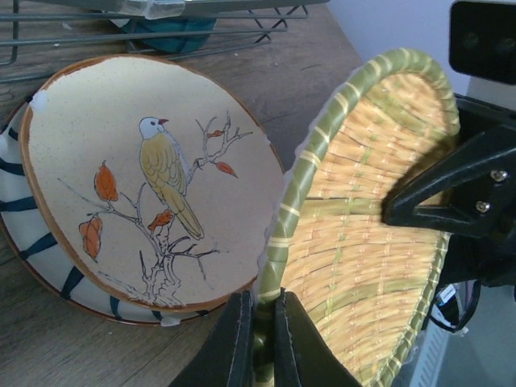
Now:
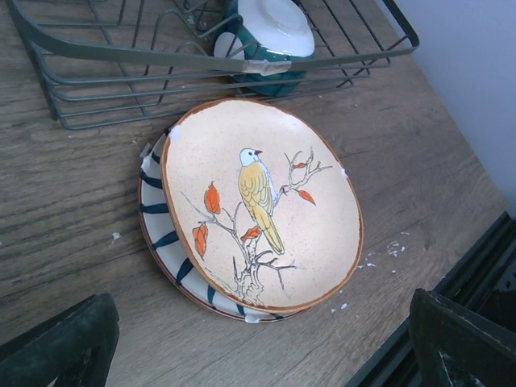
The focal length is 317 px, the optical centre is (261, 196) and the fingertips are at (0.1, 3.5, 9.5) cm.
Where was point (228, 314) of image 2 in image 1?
[138, 321]
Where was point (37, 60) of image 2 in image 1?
out of view
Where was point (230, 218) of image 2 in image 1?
[132, 205]
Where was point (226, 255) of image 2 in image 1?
[129, 251]
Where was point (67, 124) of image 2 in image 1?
out of view
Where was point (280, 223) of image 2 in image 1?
[197, 203]
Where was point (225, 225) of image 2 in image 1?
[126, 213]
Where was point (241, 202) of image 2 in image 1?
[145, 183]
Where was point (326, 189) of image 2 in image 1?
[247, 159]
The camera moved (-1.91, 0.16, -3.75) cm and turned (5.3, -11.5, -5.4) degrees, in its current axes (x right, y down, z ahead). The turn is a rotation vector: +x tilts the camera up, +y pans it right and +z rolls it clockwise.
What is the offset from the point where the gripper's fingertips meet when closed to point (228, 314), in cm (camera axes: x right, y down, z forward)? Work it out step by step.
Match in image 1: (138, 321)
Lens distortion: small
Without the rotation = (138, 321) rotated by (-5.3, 11.5, 5.4) degrees = (191, 338)
Parallax in x = 191 − 228 = -37 px
Pixels from centre = 191 − 261 = -70 px
Depth = (focal length × move right − pixels from centre × move ahead) / parallax = (317 × (-1.91) − (-70) × (-3.75)) / (-37) = (-605.47 − 262.5) / (-37) = -867.97 / (-37) = 23.5 cm
Right of the camera = (x − centre x) × depth / focal length = (228 − 261) × 23.5 / 317 = -2.4 cm
Down from the camera = (y − centre y) × depth / focal length = (314 − 196) × 23.5 / 317 = 8.7 cm
From the fingertips = (right, down, depth) − fingertips = (-2.4, 8.7, 23.5) − (0.1, 3.5, 9.5) = (-2.5, 5.2, 14.0) cm
Between the fingers? no
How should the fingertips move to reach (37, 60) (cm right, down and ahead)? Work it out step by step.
Match in image 1: out of view, so can't triangulate
Estimated depth ≈ 18.2 cm
Right of the camera ≈ -13.1 cm
Down from the camera ≈ -7.9 cm
From the fingertips = (right, down, depth) − fingertips = (-13.1, -7.9, 18.2) − (0.1, 3.5, 9.5) = (-13.2, -11.4, 8.7) cm
Between the fingers? no
